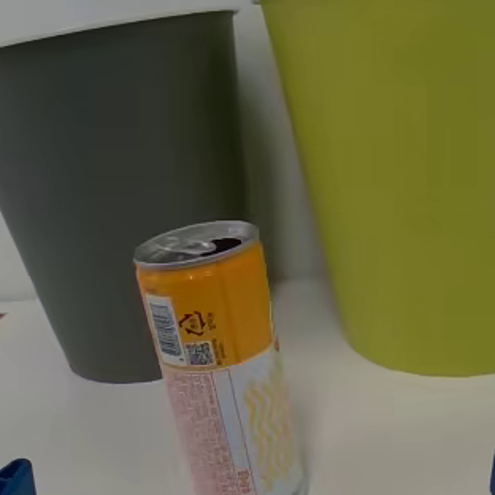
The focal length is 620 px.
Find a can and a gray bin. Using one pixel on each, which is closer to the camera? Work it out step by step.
Can: pixel (207, 305), depth ≈ 23.6 cm
Gray bin: pixel (80, 153), depth ≈ 35.8 cm
Comparison: 23.6 < 35.8
Closer to the camera: can
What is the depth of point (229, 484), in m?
0.268
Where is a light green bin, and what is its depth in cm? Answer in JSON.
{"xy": [448, 149], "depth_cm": 31.0}
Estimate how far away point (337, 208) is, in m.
0.364
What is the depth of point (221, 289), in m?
0.235
